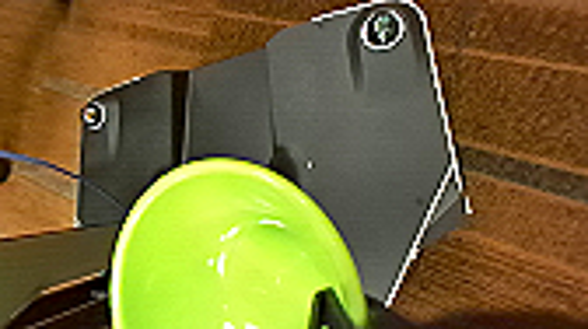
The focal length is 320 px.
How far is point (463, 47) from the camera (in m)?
0.635
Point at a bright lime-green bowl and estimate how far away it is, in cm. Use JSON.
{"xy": [232, 250], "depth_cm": 16.3}
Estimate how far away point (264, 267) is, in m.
0.158
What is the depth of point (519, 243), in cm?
58.3
